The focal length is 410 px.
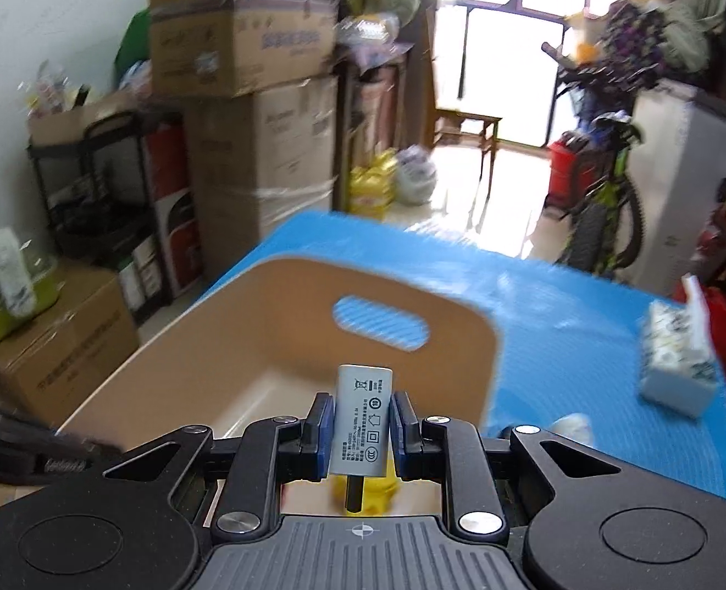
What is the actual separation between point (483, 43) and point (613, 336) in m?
2.914

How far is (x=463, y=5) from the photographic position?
2.415 m

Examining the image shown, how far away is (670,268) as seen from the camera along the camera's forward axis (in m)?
1.235

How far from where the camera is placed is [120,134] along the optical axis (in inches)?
32.71

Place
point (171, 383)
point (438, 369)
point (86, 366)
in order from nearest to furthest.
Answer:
point (171, 383) → point (438, 369) → point (86, 366)

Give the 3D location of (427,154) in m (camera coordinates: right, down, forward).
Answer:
(0.310, -0.675, 1.886)

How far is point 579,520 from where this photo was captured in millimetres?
51

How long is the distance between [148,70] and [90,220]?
468 mm

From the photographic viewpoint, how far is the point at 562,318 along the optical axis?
481 millimetres

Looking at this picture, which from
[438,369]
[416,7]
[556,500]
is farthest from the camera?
[416,7]

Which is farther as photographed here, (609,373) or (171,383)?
(609,373)

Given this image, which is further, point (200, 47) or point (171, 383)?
point (200, 47)

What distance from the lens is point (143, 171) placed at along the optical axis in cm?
95.7

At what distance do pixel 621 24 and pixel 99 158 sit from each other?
2.272m

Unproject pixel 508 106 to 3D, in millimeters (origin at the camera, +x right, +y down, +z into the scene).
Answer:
(1115, -1461, 2808)

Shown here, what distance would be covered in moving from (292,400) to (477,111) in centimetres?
188.0

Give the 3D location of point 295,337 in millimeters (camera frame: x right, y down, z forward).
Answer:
(-61, 39, 371)

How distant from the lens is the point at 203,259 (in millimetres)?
1266

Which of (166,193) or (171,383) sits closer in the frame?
(171,383)

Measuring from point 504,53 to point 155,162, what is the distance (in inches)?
106.07

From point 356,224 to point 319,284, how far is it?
32.7 centimetres

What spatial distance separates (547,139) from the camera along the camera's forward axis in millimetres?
2808

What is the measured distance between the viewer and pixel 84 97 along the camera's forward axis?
0.692 metres
